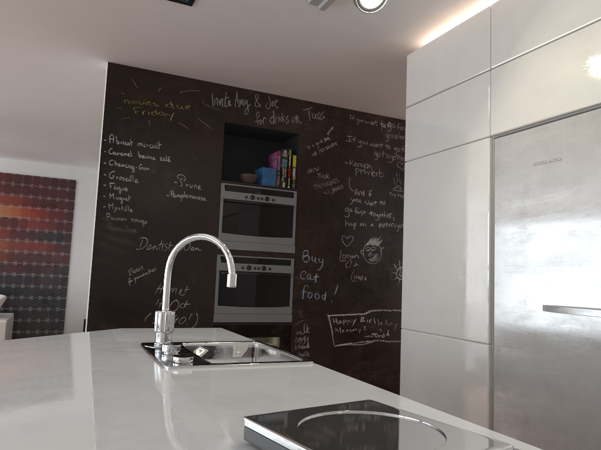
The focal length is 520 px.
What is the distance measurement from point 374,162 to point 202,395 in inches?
130

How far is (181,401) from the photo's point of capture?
107cm

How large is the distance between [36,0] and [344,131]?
2.26 m

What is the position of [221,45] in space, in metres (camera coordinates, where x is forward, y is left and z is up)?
(3.08, 0.47, 1.06)

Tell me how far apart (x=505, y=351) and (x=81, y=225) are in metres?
6.11

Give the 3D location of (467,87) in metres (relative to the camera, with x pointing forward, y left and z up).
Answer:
(2.48, -0.80, 0.66)

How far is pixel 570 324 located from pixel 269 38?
2.12 metres

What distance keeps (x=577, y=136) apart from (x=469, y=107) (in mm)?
616

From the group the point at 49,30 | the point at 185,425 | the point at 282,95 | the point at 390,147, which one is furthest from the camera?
the point at 390,147

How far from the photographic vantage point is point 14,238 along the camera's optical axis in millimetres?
6591

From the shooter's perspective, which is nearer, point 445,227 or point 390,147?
point 445,227

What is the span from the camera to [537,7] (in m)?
2.14

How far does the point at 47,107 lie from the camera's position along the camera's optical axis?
4416 mm

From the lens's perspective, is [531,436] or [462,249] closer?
[531,436]

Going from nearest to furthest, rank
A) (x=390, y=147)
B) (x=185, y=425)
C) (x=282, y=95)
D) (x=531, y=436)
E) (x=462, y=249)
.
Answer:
(x=185, y=425) < (x=531, y=436) < (x=462, y=249) < (x=282, y=95) < (x=390, y=147)

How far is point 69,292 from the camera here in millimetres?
6826

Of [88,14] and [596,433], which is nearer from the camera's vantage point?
[596,433]

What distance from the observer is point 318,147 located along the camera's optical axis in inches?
157

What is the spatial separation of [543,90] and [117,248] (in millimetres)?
2570

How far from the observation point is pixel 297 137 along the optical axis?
3956mm

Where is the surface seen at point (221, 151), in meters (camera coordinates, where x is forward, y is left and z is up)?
(3.67, 0.56, 0.52)

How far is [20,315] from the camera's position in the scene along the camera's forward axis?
6.56m

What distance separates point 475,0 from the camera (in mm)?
2474
